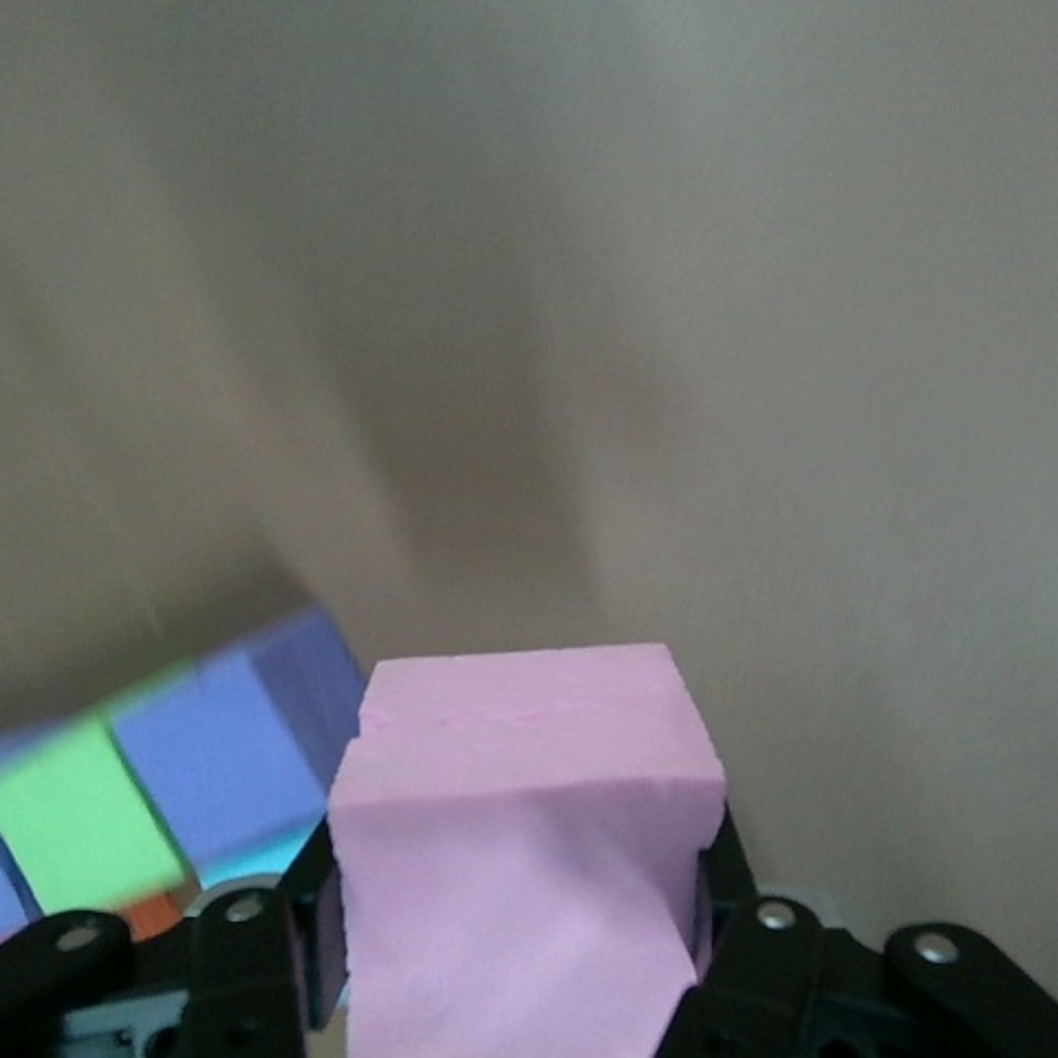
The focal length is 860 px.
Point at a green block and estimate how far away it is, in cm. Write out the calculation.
Location: (80, 818)
Edge pixels: (35, 747), (124, 905)
Size in the image = √((124 - 35)² + (905 - 747)²) = 181 px
Physical size ≈ 6.4 cm
Depth = focal length · physical size / size in the image = 860 · 6.4 / 181 = 30.4 cm
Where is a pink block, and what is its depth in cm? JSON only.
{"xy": [525, 847], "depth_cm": 13.0}
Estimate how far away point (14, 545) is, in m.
0.342
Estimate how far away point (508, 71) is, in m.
0.279
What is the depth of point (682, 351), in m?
0.289
